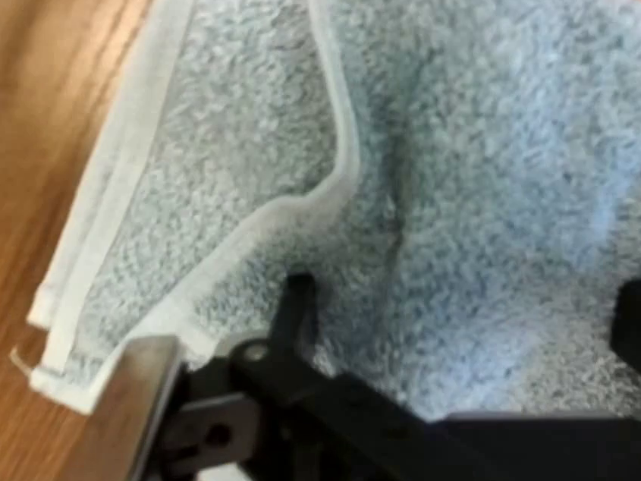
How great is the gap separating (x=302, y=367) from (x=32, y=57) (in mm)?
110

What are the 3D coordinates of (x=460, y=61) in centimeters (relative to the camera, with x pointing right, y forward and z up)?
(3.3, 12.8, 4.2)

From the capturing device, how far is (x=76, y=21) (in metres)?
0.146

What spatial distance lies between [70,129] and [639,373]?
0.168 meters

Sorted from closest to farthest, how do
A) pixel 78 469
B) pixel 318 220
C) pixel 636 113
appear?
1. pixel 78 469
2. pixel 636 113
3. pixel 318 220

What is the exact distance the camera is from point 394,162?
14.4 centimetres

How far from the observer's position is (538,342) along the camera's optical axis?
157mm

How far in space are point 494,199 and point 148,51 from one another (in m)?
0.096

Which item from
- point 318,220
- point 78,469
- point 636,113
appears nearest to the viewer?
point 78,469

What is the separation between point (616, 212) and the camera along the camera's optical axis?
0.459 feet

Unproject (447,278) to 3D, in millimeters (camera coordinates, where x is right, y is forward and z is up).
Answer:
(34, 145, -10)

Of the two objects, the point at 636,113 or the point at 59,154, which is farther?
the point at 59,154

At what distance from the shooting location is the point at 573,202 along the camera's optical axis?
5.40 inches

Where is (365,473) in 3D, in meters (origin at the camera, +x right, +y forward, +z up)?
(0.007, 0.080, -0.033)

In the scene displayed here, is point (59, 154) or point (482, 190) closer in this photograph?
point (482, 190)

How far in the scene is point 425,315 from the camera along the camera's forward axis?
15.0cm

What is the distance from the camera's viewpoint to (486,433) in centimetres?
9.0

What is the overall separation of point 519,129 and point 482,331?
57 mm

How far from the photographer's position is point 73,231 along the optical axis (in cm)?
16.9

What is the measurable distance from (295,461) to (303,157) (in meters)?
0.080

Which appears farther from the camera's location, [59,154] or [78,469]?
[59,154]

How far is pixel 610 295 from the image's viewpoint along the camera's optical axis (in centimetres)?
14.9

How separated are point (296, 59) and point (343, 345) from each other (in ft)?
0.268
